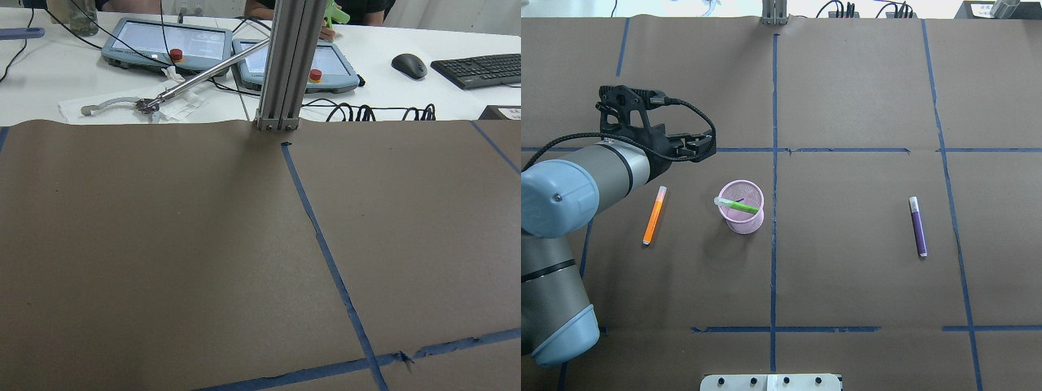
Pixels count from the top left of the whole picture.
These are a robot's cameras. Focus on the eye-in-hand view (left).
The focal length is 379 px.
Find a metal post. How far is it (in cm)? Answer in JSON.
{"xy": [285, 66], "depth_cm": 53.4}
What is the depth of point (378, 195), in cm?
54.7
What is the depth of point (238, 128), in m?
0.61
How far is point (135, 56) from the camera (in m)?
0.86
